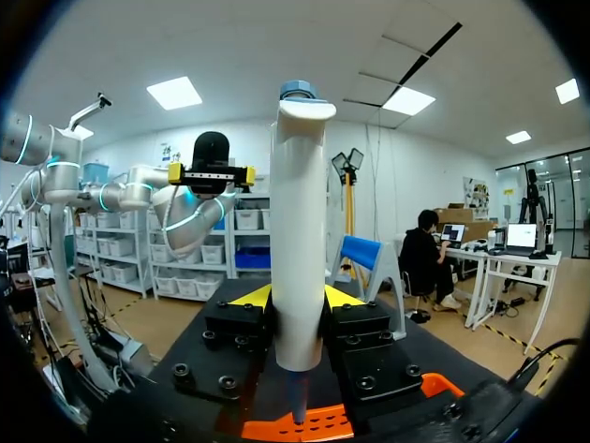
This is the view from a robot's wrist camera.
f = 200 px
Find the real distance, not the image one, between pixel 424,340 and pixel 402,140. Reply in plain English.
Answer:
The actual distance between pixel 424,340 and pixel 402,140 is close to 3.43 m.
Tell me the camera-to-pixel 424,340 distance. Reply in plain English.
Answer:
The distance from the camera to pixel 424,340 is 0.36 m.
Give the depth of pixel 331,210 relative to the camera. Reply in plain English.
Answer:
The camera is separated from pixel 331,210 by 2.62 m.
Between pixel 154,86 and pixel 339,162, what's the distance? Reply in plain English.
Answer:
A string stretched from pixel 154,86 to pixel 339,162 would measure 2.54 m.
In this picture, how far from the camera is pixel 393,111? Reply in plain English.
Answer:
The camera is separated from pixel 393,111 by 2.35 m.
